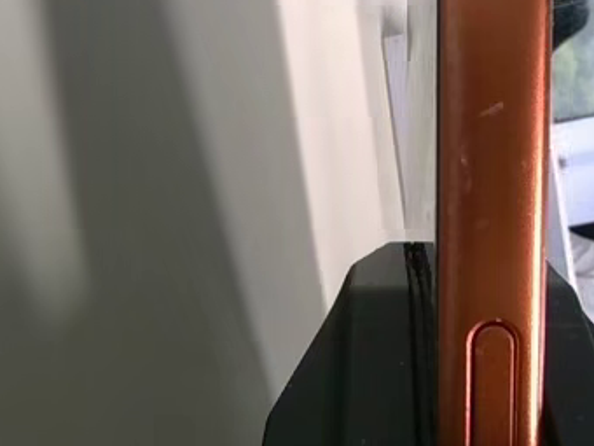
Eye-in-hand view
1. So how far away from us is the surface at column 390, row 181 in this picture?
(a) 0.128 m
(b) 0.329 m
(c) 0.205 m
c
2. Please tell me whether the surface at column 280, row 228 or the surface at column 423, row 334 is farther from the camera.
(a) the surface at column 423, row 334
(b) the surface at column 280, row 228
b
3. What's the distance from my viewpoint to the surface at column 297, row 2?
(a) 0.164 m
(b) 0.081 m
a
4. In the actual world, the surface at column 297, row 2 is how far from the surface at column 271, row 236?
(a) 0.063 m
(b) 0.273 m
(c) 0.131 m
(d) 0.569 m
a
